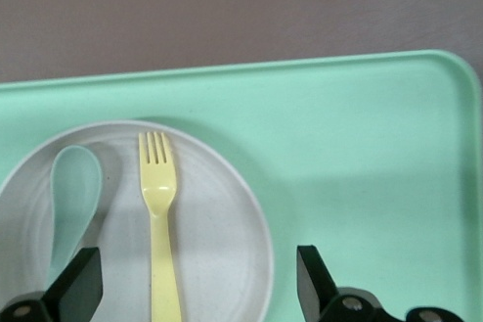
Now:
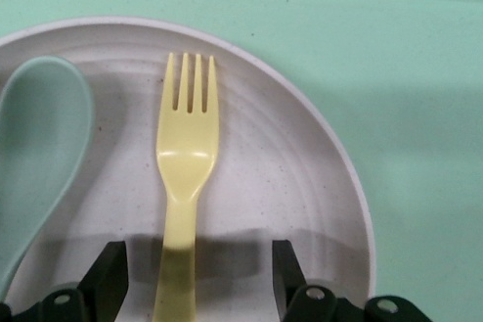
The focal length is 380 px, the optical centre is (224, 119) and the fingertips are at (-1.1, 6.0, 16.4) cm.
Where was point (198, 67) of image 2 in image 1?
[159, 136]
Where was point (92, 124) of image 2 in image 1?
[102, 176]
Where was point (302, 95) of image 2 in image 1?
[212, 150]
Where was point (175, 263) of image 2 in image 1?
[158, 251]
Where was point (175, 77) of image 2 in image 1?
[145, 145]
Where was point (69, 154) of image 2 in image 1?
[92, 194]
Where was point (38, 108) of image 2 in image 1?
[71, 170]
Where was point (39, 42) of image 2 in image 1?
[68, 137]
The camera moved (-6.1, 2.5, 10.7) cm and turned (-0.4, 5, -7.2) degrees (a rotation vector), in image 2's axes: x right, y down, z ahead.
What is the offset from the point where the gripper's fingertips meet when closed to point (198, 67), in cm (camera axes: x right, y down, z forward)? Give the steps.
Match in image 1: (159, 136)
Lens distortion: small
Corrected for the turn = (159, 136) rotated by (0.4, -5, 7.2) degrees = (123, 123)
Disparity in x = 123 - 198 = -75 px
Pixels from centre = 123 - 224 = -101 px
Depth = (focal length * move right - pixels from centre * move ahead) / disparity = (380 * (-6.1) - (-101) * 10.7) / (-75) = (-2318 - (-1080.7)) / (-75) = -1237.3 / (-75) = 16.5 cm
Right of the camera = (x - centre x) * depth / focal length = (198 - 224) * 16.5 / 380 = -1.1 cm
Down from the camera = (y - centre y) * depth / focal length = (67 - 119) * 16.5 / 380 = -2.3 cm
From the fingertips = (right, down, depth) - fingertips = (-1.1, -2.3, 16.5) - (-1.1, 6.0, 16.4) = (0.0, -8.3, 0.1) cm
Would the fingertips close on that exact spot? no
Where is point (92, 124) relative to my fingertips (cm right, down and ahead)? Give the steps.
Match in image 1: (102, 176)
Lens distortion: small
Corrected for the turn = (102, 176) rotated by (0.4, -5, 7.2) degrees = (58, 157)
Disparity in x = 58 - 92 = -34 px
Pixels from centre = 58 - 224 = -166 px
Depth = (focal length * move right - pixels from centre * move ahead) / disparity = (380 * (-6.1) - (-166) * 10.7) / (-34) = (-2318 - (-1776.2)) / (-34) = -541.8 / (-34) = 15.9 cm
Right of the camera = (x - centre x) * depth / focal length = (92 - 224) * 15.9 / 380 = -5.5 cm
Down from the camera = (y - centre y) * depth / focal length = (124 - 119) * 15.9 / 380 = 0.2 cm
From the fingertips = (right, down, depth) - fingertips = (-5.5, 0.2, 15.9) - (-1.1, 6.0, 16.4) = (-4.4, -5.8, -0.5) cm
Would the fingertips close on that exact spot? no
